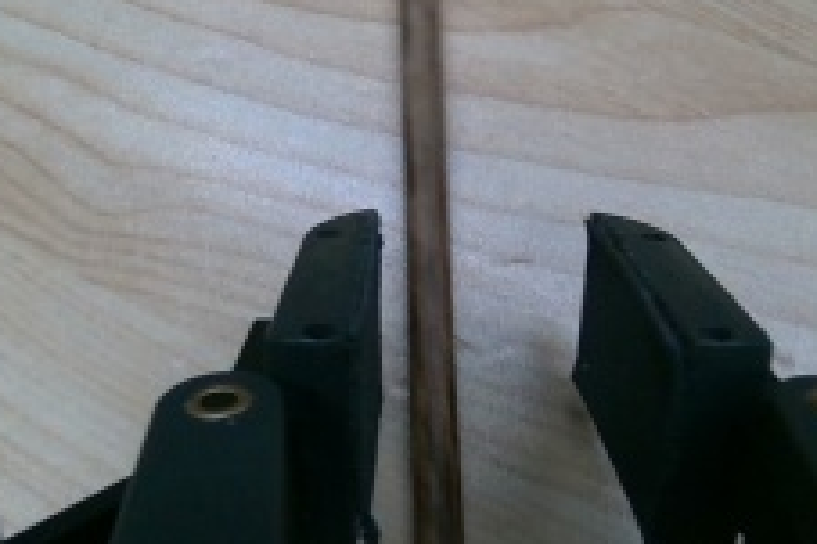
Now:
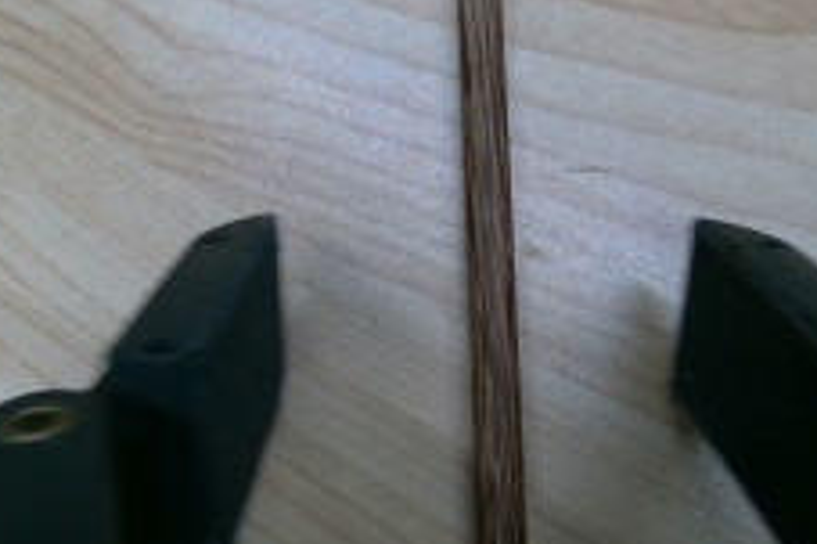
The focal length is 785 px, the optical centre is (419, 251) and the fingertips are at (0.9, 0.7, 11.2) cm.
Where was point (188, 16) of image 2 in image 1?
[120, 134]
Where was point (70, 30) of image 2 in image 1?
[3, 154]
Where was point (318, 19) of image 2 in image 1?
[247, 131]
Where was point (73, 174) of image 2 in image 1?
[8, 295]
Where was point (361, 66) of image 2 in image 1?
[289, 174]
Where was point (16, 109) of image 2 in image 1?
out of view
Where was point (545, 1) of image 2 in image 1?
[462, 102]
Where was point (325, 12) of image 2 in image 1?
[253, 124]
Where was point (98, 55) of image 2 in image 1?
[31, 177]
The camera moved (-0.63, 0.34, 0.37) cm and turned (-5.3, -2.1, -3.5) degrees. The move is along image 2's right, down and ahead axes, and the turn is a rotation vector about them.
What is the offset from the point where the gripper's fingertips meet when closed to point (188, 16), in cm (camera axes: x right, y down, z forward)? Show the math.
Match in image 1: (120, 134)
Lens distortion: small
Corrected for the turn = (120, 134) rotated by (5.3, 2.1, 3.5) degrees = (157, 43)
Parallax in x = 157 - 188 = -31 px
Pixels from centre = 157 - 419 = -262 px
Depth = (focal length * move right - pixels from centre * move ahead) / parallax = (785 * (-0.63) - (-262) * 0.37) / (-31) = (-494.55 - (-96.94)) / (-31) = -397.61 / (-31) = 12.8 cm
Right of the camera = (x - centre x) * depth / focal length = (188 - 419) * 12.8 / 785 = -3.8 cm
Down from the camera = (y - centre y) * depth / focal length = (16 - 251) * 12.8 / 785 = -3.8 cm
From the fingertips = (right, down, depth) - fingertips = (-3.8, -3.8, 12.8) - (0.9, 0.7, 11.2) = (-4.7, -4.5, 1.6) cm
Is that point where the fingertips would close? no
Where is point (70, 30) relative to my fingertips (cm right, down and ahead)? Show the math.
Match in image 1: (3, 154)
Lens distortion: small
Corrected for the turn = (3, 154) rotated by (5.3, 2.1, 3.5) degrees = (41, 57)
Parallax in x = 41 - 70 = -29 px
Pixels from centre = 41 - 419 = -378 px
Depth = (focal length * move right - pixels from centre * move ahead) / parallax = (785 * (-0.63) - (-378) * 0.37) / (-29) = (-494.55 - (-139.86)) / (-29) = -354.69 / (-29) = 12.2 cm
Right of the camera = (x - centre x) * depth / focal length = (70 - 419) * 12.2 / 785 = -5.4 cm
Down from the camera = (y - centre y) * depth / focal length = (30 - 251) * 12.2 / 785 = -3.4 cm
From the fingertips = (right, down, depth) - fingertips = (-5.4, -3.4, 12.2) - (0.9, 0.7, 11.2) = (-6.3, -4.1, 1.0) cm
Is that point where the fingertips would close? no
